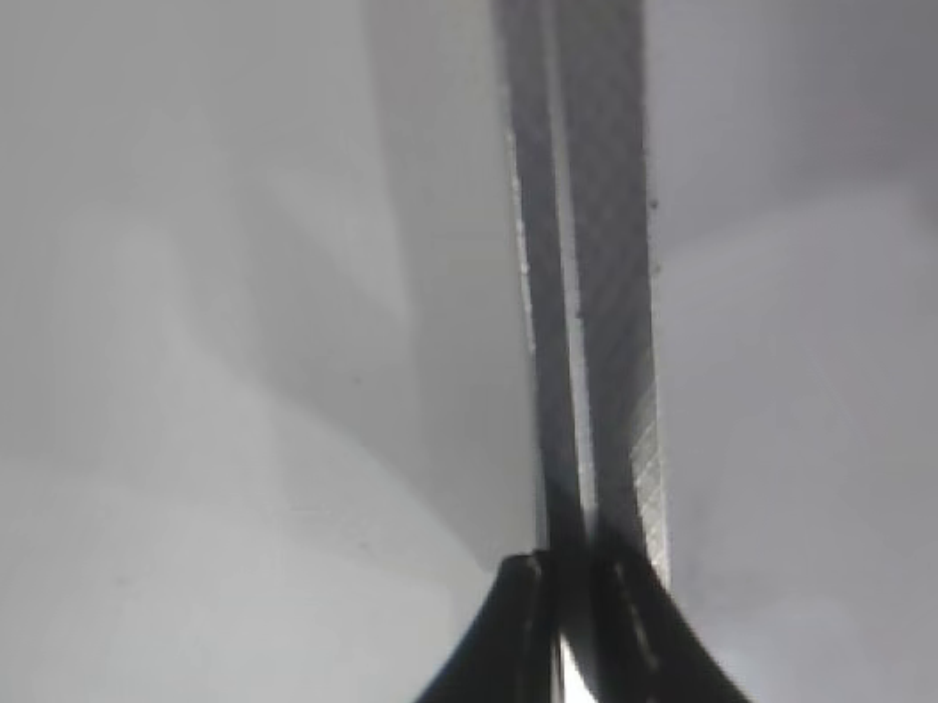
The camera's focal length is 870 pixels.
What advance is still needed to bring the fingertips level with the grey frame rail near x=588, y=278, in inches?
roughly 0.6 inches
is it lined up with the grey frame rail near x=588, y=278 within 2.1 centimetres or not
no
